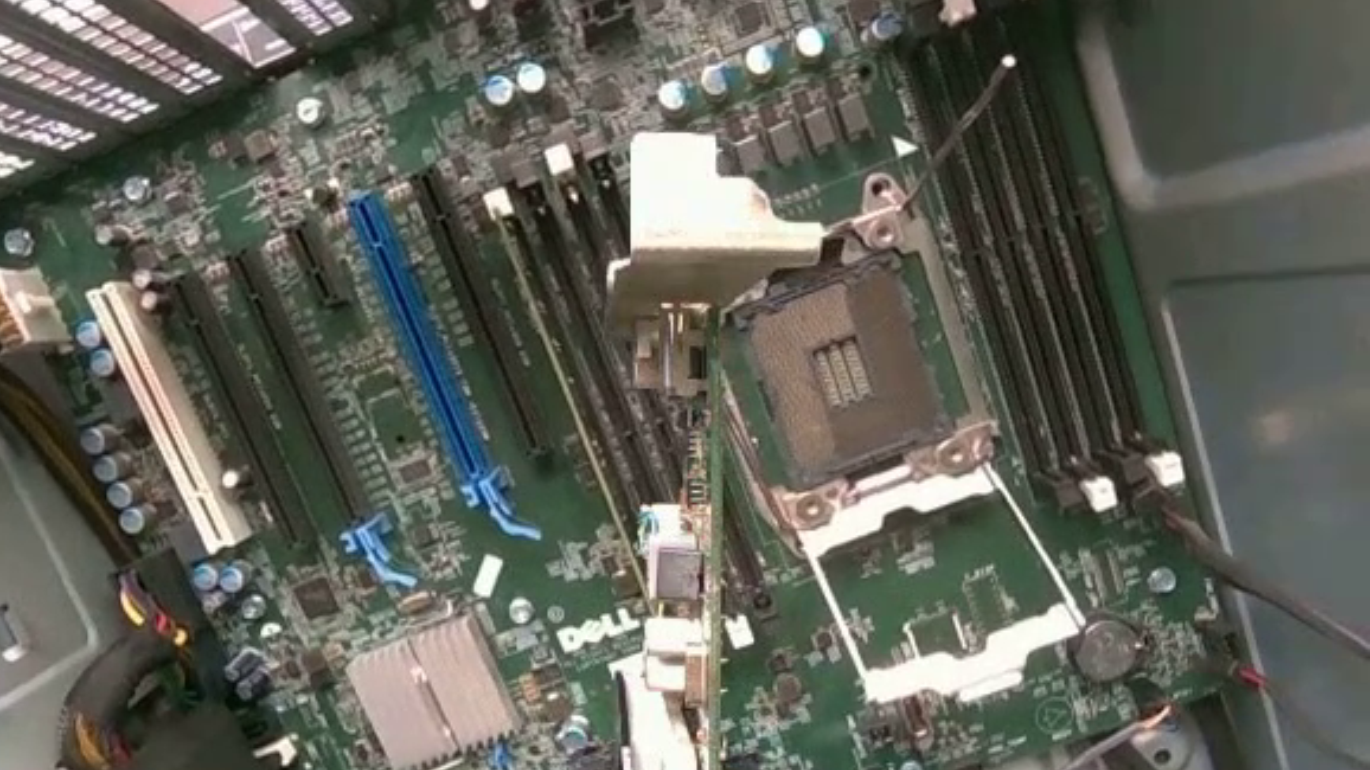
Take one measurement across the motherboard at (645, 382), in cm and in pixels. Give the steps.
Real size ≈ 31.9 cm
Endpoints: (122, 518), (1125, 258)
Size in pixels = √((1125 − 122)² + (518 − 258)²) = 1036 px
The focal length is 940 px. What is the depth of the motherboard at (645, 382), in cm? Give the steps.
Distance = focal length × real size / size in pixels = 940 × 31.9 / 1036 = 28.9 cm
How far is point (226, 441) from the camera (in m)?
0.294
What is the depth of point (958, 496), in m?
0.280
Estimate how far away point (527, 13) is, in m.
0.267
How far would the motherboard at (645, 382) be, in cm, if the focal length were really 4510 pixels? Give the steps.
Distance = focal length × real size / size in pixels = 4510 × 31.9 / 1036 = 138.9 cm
